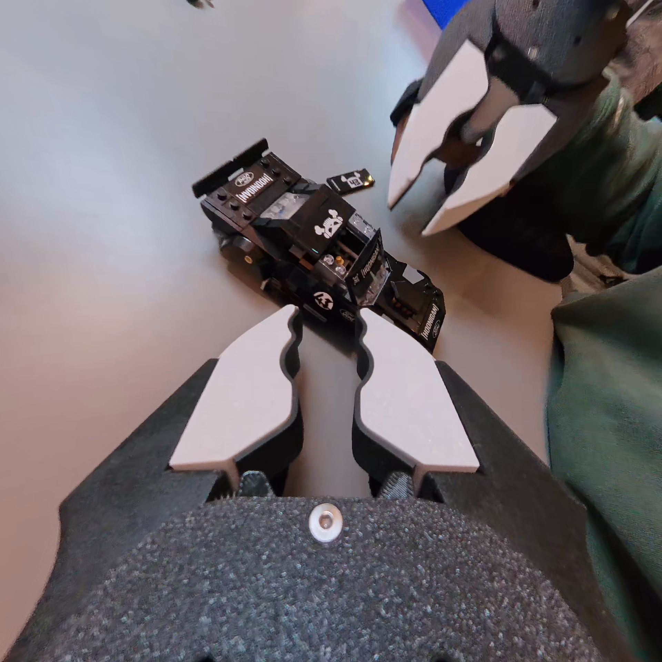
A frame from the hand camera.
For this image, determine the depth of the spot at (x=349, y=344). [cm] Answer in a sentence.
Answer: The spot at (x=349, y=344) appears at a camera distance of 17.8 centimetres.
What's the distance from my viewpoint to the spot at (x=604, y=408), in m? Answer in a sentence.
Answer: The distance from the camera to the spot at (x=604, y=408) is 0.207 metres.
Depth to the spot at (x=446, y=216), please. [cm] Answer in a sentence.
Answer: The range from the camera to the spot at (x=446, y=216) is 17.6 centimetres.
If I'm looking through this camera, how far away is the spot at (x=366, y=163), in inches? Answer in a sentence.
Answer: In this image, the depth of the spot at (x=366, y=163) is roughly 10.1 inches.
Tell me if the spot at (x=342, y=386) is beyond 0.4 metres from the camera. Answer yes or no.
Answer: No.
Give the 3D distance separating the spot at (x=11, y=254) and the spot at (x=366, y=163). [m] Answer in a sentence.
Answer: As the crow flies, the spot at (x=11, y=254) to the spot at (x=366, y=163) is 0.250 metres.
